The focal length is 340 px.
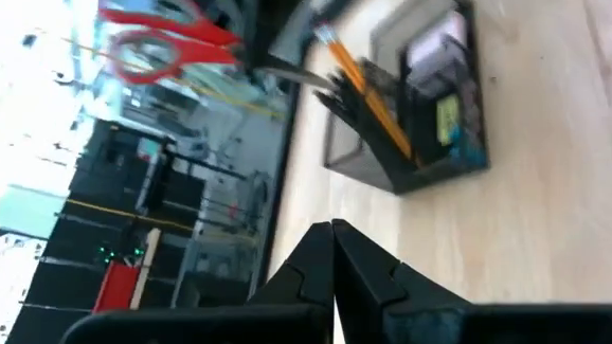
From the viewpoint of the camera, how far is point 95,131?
3132 millimetres

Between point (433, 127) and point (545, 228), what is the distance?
145 mm

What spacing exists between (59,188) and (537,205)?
140.29 inches

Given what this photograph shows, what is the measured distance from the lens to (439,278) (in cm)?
30.0

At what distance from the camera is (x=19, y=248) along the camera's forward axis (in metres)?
2.686

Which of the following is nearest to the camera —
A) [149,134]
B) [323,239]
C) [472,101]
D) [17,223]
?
[323,239]

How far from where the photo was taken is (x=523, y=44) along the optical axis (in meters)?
0.308

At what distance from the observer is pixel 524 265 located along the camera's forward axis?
245 millimetres

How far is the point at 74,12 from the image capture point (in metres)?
3.366

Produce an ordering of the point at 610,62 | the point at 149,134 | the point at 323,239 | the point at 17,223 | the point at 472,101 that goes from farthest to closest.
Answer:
the point at 149,134 > the point at 17,223 > the point at 472,101 > the point at 610,62 > the point at 323,239

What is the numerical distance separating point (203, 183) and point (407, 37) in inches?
123.95

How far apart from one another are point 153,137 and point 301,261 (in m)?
3.592

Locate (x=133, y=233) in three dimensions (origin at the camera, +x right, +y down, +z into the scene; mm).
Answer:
(-1552, 554, 3037)

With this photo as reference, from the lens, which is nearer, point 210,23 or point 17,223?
point 210,23

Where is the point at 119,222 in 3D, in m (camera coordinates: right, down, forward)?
(-1.676, 0.456, 3.014)

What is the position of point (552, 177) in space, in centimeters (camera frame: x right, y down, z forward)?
(17.7, 0.4, 24.9)

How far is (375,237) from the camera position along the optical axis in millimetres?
390

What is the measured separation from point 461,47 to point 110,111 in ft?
11.863

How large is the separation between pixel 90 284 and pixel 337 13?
309.1 centimetres

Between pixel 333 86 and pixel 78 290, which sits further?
pixel 78 290

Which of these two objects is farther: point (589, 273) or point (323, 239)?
point (589, 273)

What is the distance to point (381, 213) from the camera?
1.294 ft

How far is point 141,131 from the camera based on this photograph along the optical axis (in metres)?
3.285
